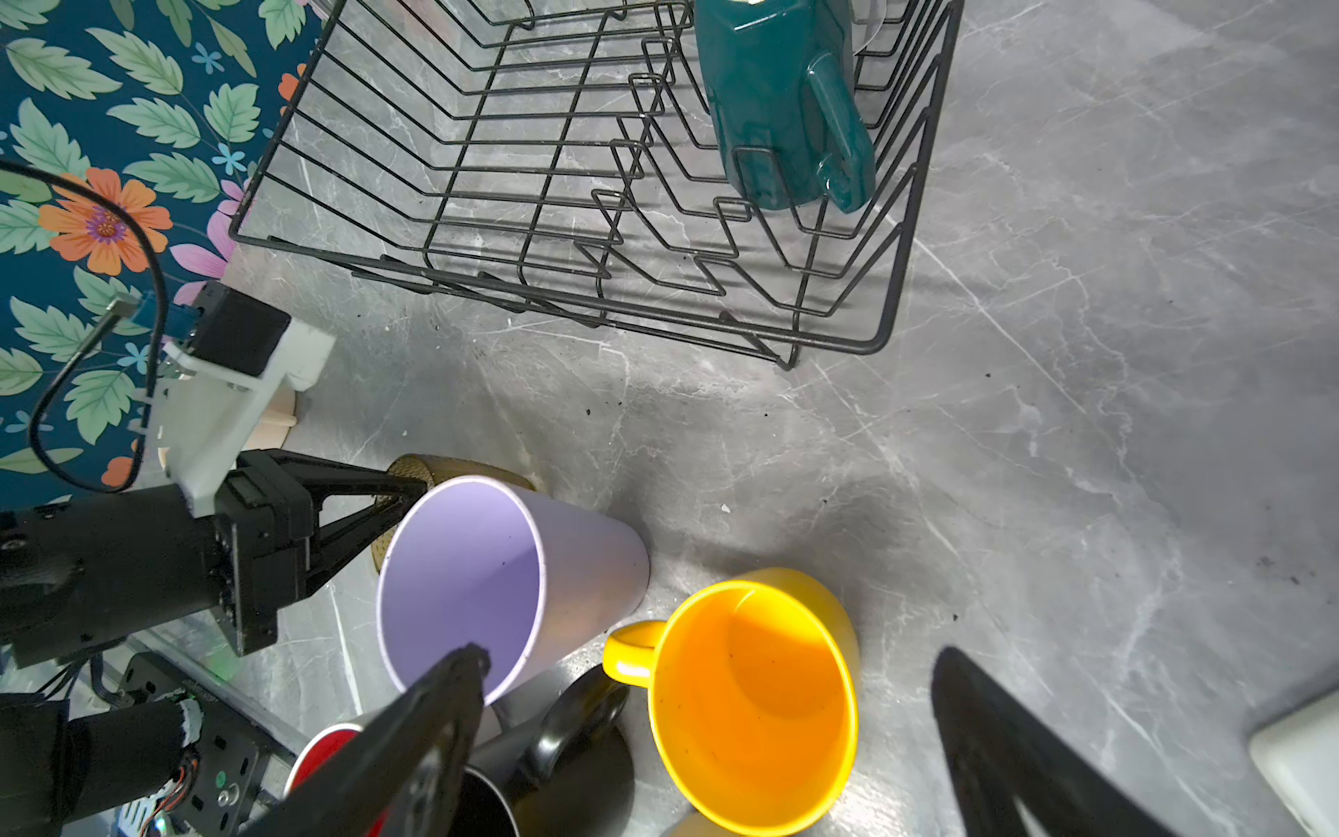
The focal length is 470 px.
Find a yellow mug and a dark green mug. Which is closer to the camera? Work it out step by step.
Yellow mug: pixel (746, 669), depth ~ 26.1 cm
Dark green mug: pixel (774, 47), depth ~ 21.0 cm
Comparison: 21.0 < 26.1
Closer: dark green mug
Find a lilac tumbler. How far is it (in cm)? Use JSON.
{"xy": [518, 573], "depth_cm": 27.1}
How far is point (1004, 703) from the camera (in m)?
0.074
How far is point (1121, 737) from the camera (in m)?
0.214
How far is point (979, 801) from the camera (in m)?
0.079
